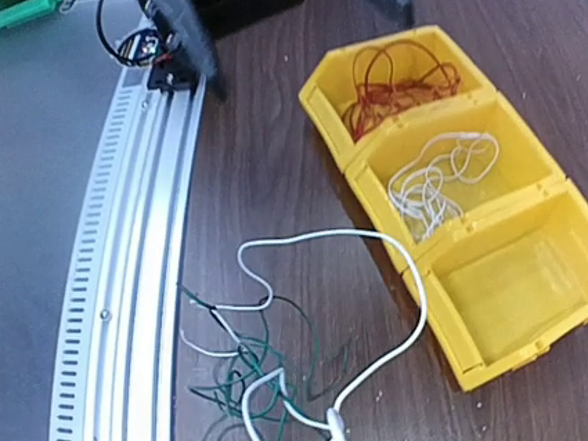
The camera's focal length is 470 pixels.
As far as I can tell, the surface at (183,252) is 469 mm from the camera.
The camera's distance to the surface at (130,292) comes out to 449 mm.
Of the two, the surface at (311,179) and the surface at (511,53), the farther is the surface at (511,53).
The depth of the surface at (494,420) is 362 mm.
The surface at (17,24) sits 701 mm from the camera.
The surface at (403,40) has a depth from the camera of 490 mm.
The real-world distance between the surface at (494,420) and the surface at (511,53) is approximately 493 mm.
A straight line from the surface at (17,24) to the surface at (130,292) would be 599 mm long.
